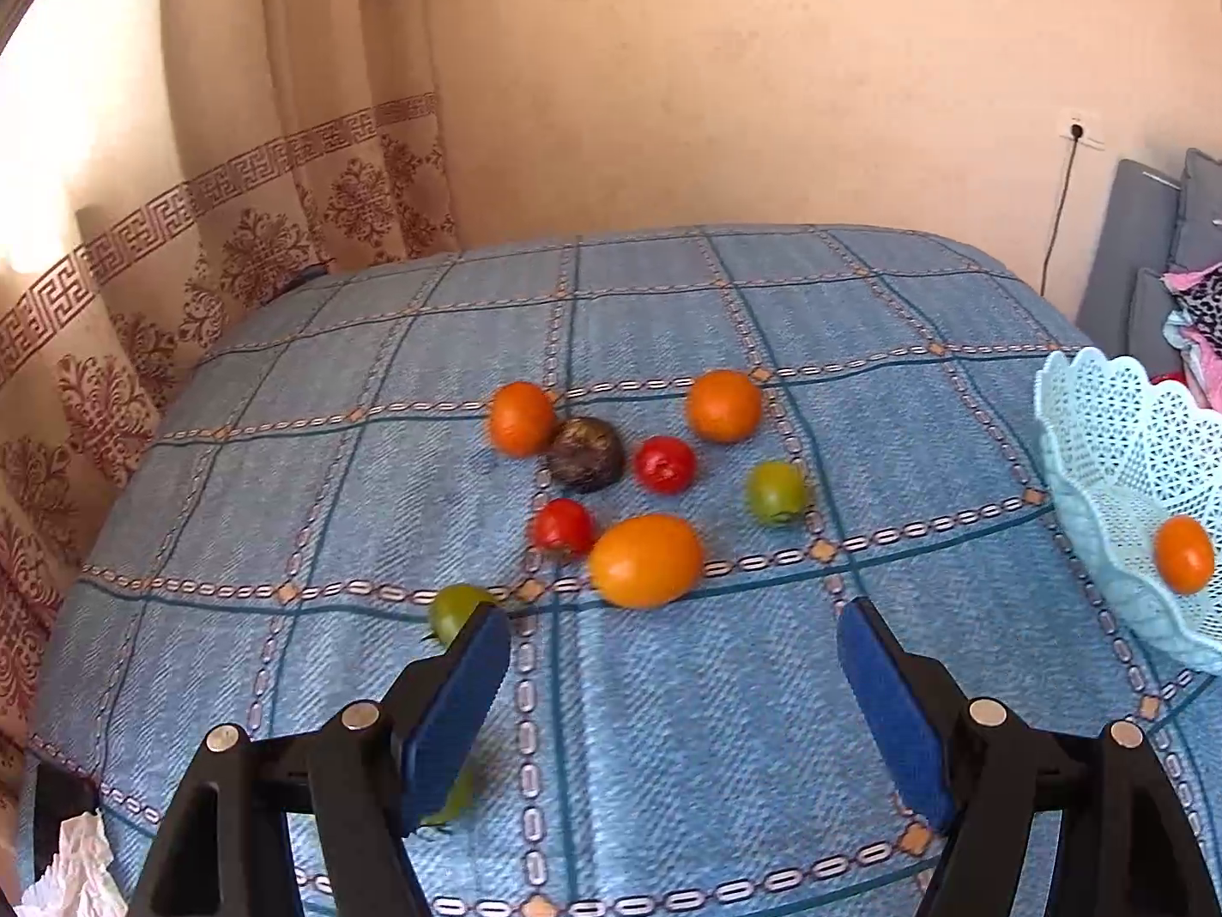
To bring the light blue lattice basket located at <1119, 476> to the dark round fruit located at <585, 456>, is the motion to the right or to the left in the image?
Left

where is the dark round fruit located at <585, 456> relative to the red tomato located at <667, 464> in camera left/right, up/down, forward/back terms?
3.8cm left / 0.4cm up / 0.5cm forward

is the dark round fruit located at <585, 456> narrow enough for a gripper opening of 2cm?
Nope

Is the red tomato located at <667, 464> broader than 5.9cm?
Nope

